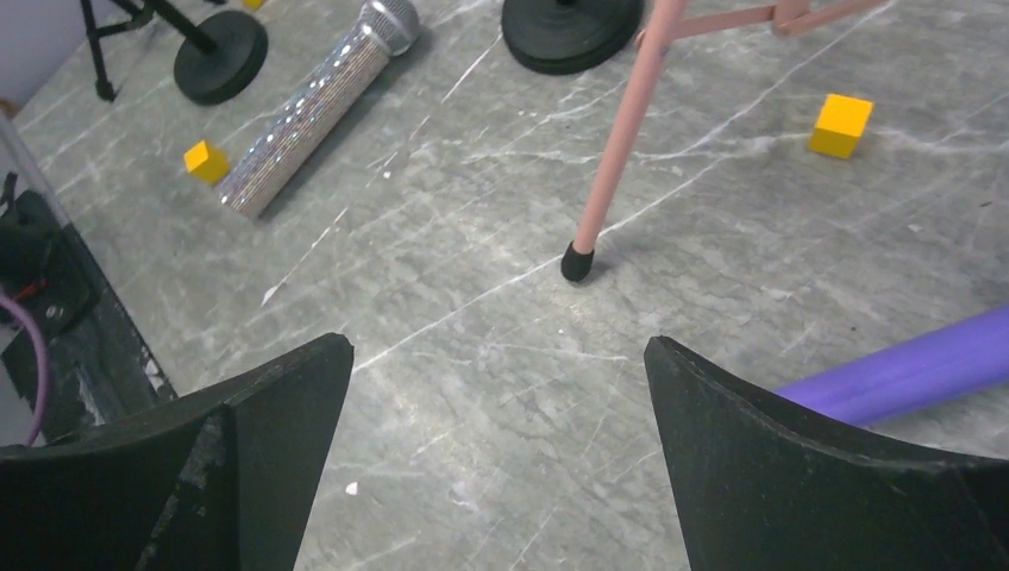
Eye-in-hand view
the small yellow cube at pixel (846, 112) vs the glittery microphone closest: The small yellow cube
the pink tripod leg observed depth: 34 cm
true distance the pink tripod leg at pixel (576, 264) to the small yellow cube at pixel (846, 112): 19 cm
